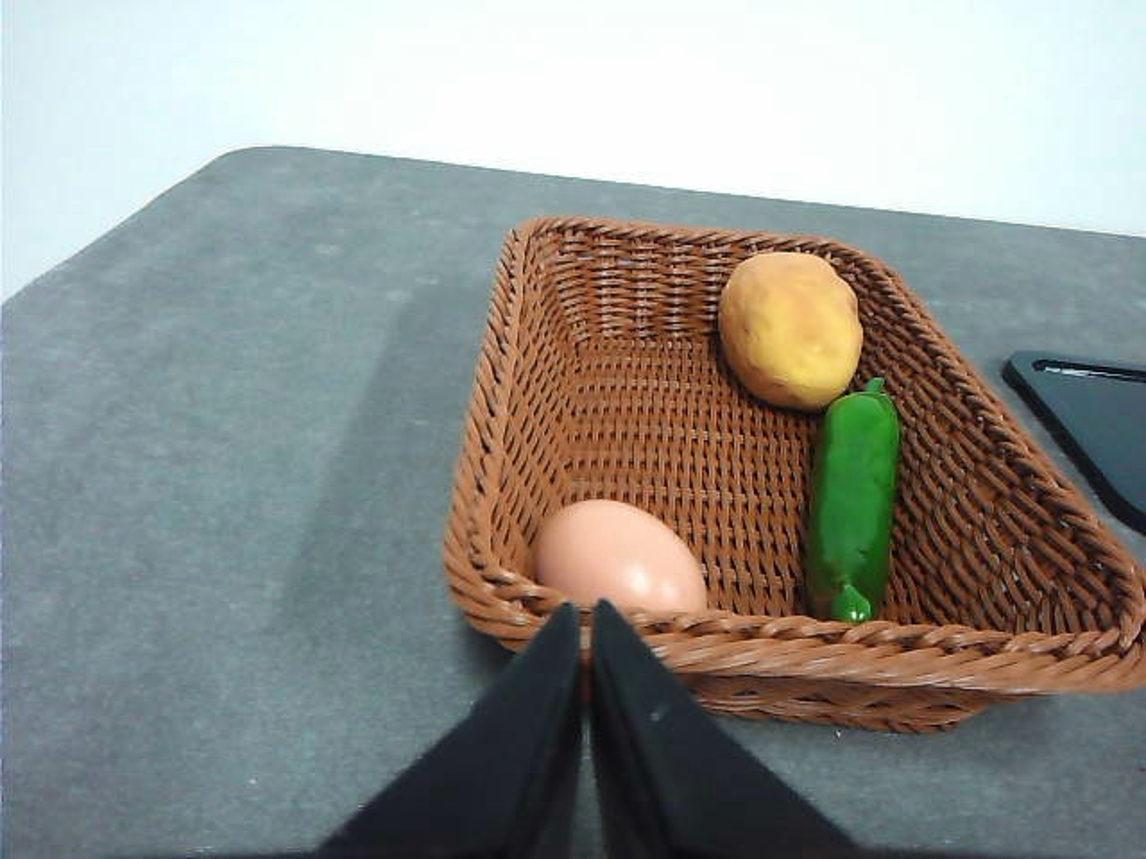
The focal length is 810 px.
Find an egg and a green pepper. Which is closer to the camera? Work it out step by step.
Egg: at (598, 550), depth ≈ 23.9 cm
Green pepper: at (856, 451), depth ≈ 31.1 cm
Depths: 23.9 < 31.1
Closer: egg
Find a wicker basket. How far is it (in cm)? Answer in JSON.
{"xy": [606, 394], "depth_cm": 38.9}
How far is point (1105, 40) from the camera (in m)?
0.636
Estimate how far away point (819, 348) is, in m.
0.356
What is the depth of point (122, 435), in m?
0.336
